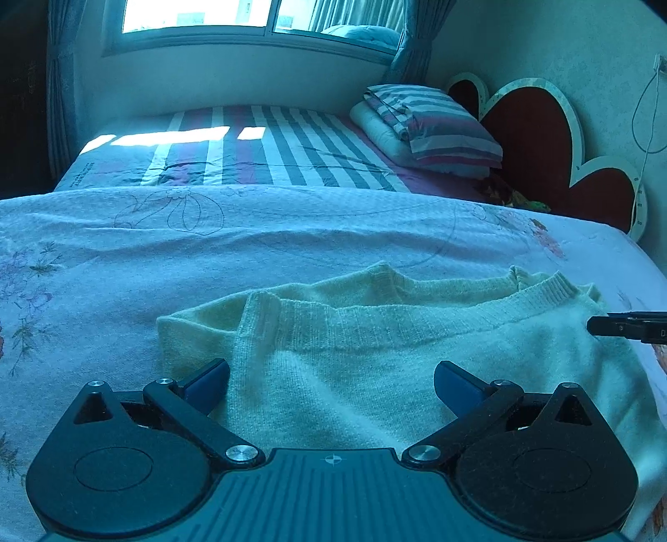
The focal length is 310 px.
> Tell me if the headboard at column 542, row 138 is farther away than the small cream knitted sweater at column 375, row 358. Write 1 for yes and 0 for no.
1
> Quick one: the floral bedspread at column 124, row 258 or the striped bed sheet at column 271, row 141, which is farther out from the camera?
That would be the striped bed sheet.
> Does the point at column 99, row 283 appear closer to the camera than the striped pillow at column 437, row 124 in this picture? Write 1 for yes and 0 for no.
1
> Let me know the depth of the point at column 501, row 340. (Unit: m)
0.188 metres.
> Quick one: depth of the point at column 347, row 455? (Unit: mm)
Maybe 57 millimetres.
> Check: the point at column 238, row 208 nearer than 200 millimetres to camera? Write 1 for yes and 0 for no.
0
